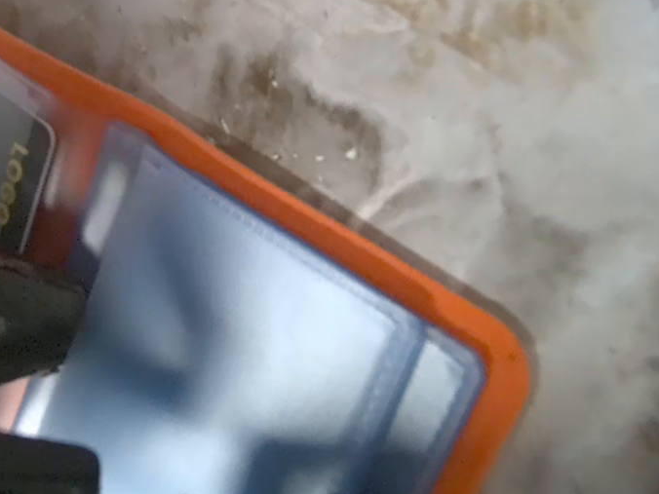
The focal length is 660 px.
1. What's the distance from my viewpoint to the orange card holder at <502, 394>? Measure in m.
0.09 m
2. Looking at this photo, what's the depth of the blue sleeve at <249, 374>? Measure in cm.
10 cm
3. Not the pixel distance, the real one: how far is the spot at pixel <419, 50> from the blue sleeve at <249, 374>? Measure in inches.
2 in
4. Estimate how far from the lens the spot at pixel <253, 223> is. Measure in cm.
10 cm
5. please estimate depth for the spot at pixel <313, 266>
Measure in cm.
10 cm
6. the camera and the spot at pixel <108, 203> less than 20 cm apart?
yes
